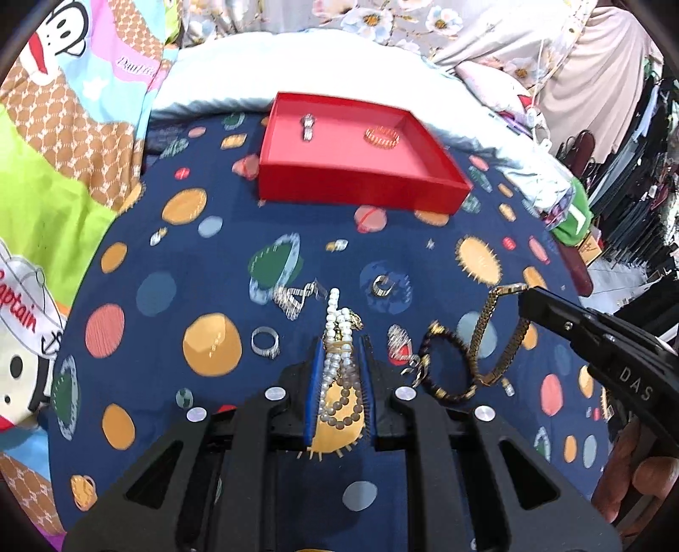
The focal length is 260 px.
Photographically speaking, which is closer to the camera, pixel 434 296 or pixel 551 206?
pixel 434 296

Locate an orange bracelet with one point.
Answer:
(382, 136)

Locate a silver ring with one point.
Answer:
(265, 342)

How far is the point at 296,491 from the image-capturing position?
0.127 metres

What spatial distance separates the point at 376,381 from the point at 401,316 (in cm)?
13.9

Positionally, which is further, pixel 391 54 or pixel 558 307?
pixel 391 54

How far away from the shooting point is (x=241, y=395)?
6.18 inches

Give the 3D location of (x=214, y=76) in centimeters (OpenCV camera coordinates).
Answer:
(-26.0, -41.6, 37.8)

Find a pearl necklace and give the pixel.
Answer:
(337, 331)

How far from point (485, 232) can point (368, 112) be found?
0.937ft

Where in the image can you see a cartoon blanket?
[63, 169]

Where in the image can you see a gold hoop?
(378, 284)

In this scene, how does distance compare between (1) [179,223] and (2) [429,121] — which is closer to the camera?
(1) [179,223]

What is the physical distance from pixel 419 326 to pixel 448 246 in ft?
0.368

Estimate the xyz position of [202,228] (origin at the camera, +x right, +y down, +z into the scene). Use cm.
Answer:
(-13.2, -4.6, 22.5)

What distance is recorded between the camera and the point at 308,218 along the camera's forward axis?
25.6 centimetres

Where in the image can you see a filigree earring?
(398, 344)

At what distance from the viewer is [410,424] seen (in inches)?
2.67

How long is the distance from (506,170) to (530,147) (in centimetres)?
34.2

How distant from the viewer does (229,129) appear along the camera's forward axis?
0.340 metres

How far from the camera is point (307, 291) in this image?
21.3 cm

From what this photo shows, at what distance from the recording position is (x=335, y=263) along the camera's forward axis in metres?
0.233

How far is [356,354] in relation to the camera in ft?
0.428
